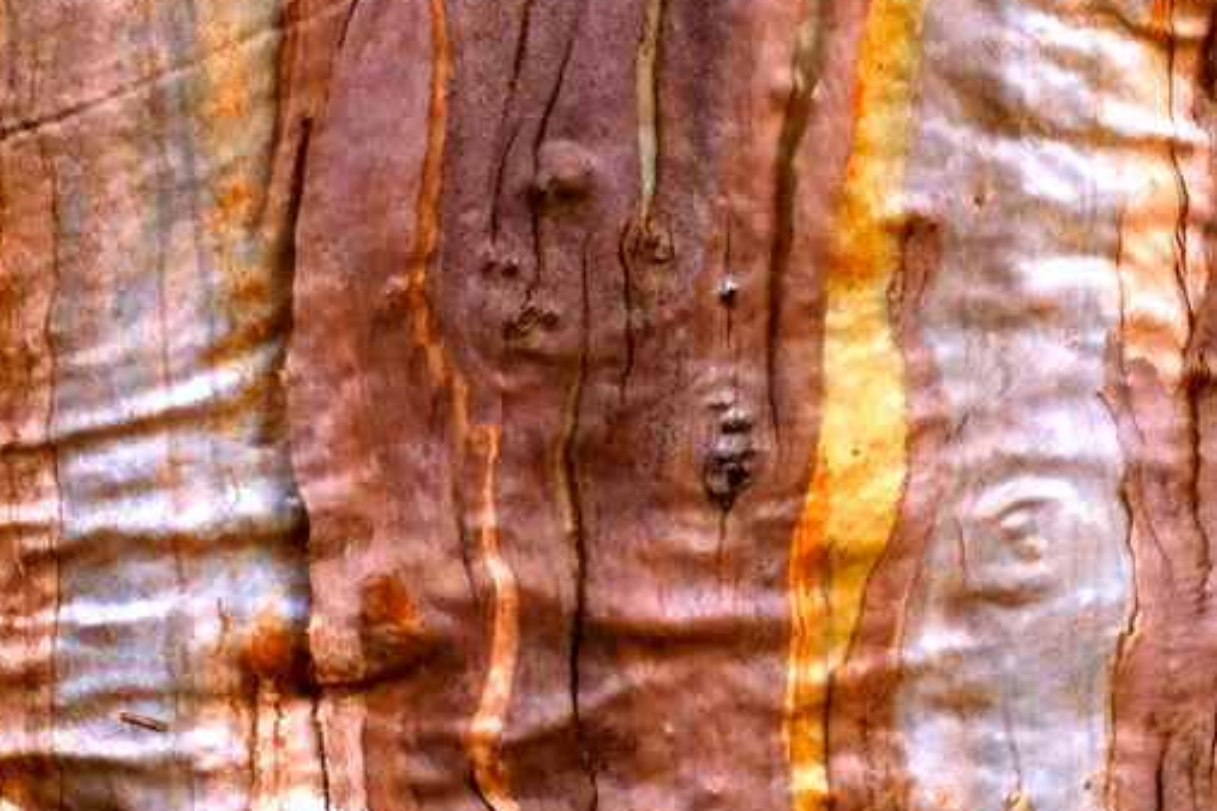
I'm curious how long the small nodule on bark at x=728, y=459 is.
[1] 14.6 centimetres
[2] 7.3 centimetres
[3] 3.6 centimetres
[3] 3.6 centimetres

I'm curious how wide the small nodule on bark at x=728, y=459 is.
[1] 1.6 centimetres
[2] 3.3 centimetres
[1] 1.6 centimetres

